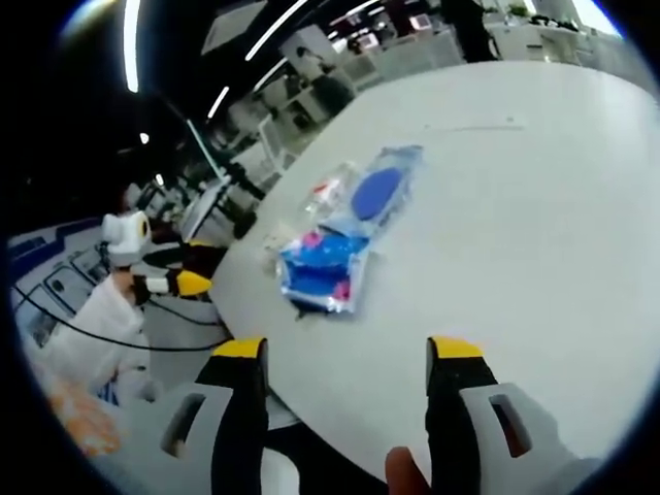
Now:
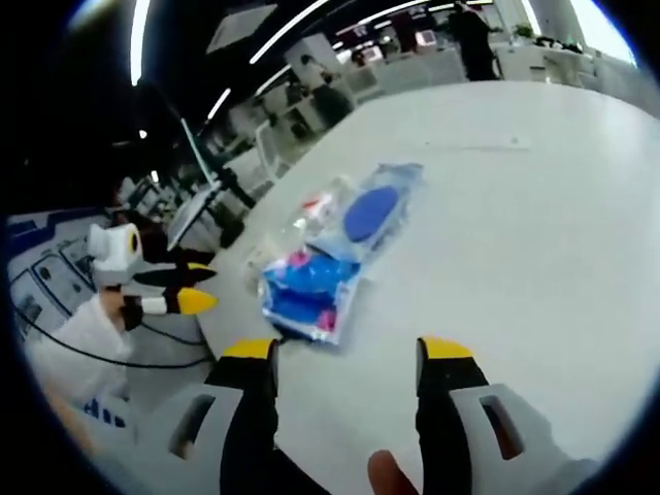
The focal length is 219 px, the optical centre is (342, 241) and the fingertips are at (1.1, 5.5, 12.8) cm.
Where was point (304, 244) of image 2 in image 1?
[317, 226]
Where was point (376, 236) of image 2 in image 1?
[383, 214]
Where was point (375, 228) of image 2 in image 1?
[381, 206]
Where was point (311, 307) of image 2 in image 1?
[327, 280]
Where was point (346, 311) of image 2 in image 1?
[359, 281]
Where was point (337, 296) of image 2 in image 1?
[350, 266]
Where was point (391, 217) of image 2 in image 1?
[395, 195]
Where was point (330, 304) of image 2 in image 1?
[344, 275]
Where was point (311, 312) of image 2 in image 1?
[327, 285]
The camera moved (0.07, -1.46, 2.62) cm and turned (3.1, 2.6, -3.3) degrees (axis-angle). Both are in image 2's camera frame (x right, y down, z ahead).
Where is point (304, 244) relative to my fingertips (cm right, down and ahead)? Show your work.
In image 1: (317, 226)
Lens distortion: small
Without the rotation = (317, 226) rotated by (-3.1, -2.6, 3.3) degrees = (308, 236)
Parallax in y = 236 − 244 = -8 px, too small to triangulate
Estimated depth ≈ 36.2 cm
Right of the camera = (x − centre x) × depth ÷ focal length = (304 − 342) × 36.2 ÷ 219 = -6.3 cm
Down from the camera = (y − centre y) × depth ÷ focal length = (244 − 241) × 36.2 ÷ 219 = 0.5 cm
From the fingertips = (right, down, depth) − fingertips = (-6.3, 0.5, 36.2) − (1.1, 5.5, 12.8) = (-7.4, -5.0, 23.4) cm
Is that point where the fingertips would close? no
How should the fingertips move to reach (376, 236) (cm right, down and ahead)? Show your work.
In image 1: (383, 214)
Lens distortion: small
Without the rotation = (383, 214) rotated by (-3.1, -2.6, 3.3) degrees = (374, 228)
Parallax in y = 228 − 236 = -8 px, too small to triangulate
Estimated depth ≈ 31.1 cm
Right of the camera ≈ 5.0 cm
Down from the camera ≈ -0.7 cm
From the fingertips = (right, down, depth) − fingertips = (5.0, -0.7, 31.1) − (1.1, 5.5, 12.8) = (3.9, -6.2, 18.3) cm
Is that point where the fingertips would close? no
